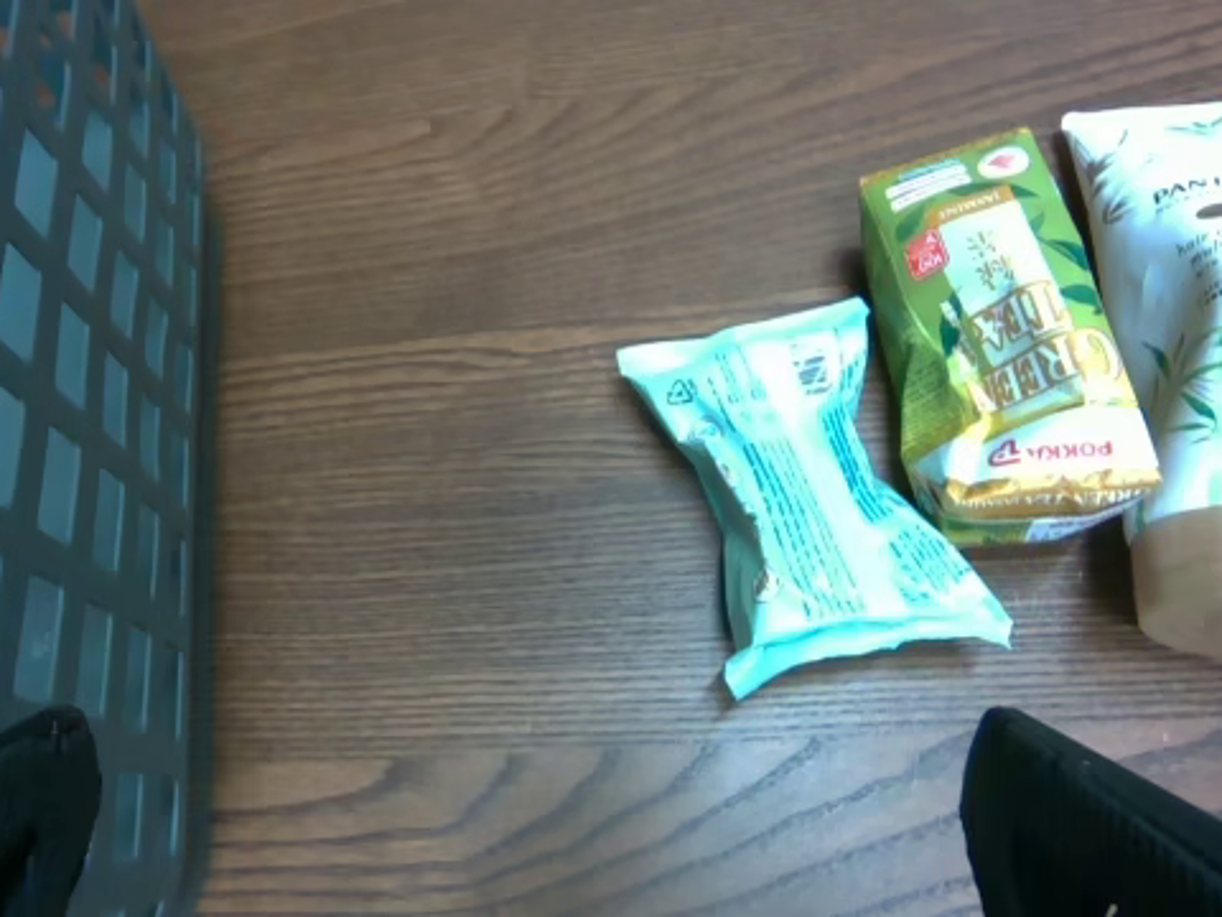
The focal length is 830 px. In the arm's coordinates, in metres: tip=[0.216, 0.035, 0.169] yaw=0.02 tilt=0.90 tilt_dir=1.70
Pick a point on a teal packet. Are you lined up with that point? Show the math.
Teal packet: at (854, 584)
Where the gripper would land if lowered vertically: (593, 811)
Gap right in the picture ≈ 0.079 m
Gap up in the picture ≈ 0.059 m
Picture right, in the arm's axes = (cos(yaw), sin(yaw)) = (cos(0.02), sin(0.02)) = (1.000, 0.020)
Picture up, in the arm's axes = (-sin(yaw), cos(yaw)) = (-0.020, 1.000)
Move = gap right × picture right + gap up × picture up = 0.079 × (1.000, 0.020) + 0.059 × (-0.020, 1.000) = (0.078, 0.061) m
New position = tip + move = (0.216, 0.035) + (0.078, 0.061) = (0.294, 0.096) m
Distance to move = √(0.078² + 0.061²) = 0.099 m
Lined up (within 0.02 m)? 0.099 ≥ 0.02, so no
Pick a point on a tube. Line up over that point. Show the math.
Tube: at (1192, 169)
Where the gripper would land if lowered vertically: (593, 811)
Gap right in the picture ≈ 0.208 m
Gap up in the picture ≈ 0.194 m
Picture right, in the arm's axes = (cos(yaw), sin(yaw)) = (cos(0.02), sin(0.02)) = (1.000, 0.020)
Picture up, in the arm's axes = (-sin(yaw), cos(yaw)) = (-0.020, 1.000)
Move = gap right × picture right + gap up × picture up = 0.208 × (1.000, 0.020) + 0.194 × (-0.020, 1.000) = (0.204, 0.198) m
New position = tip + move = (0.216, 0.035) + (0.204, 0.198) = (0.420, 0.233) m
Distance to move = √(0.204² + 0.198²) = 0.284 m
Lined up to begin with (within 0.02 m)? 0.284 ≥ 0.02, so no
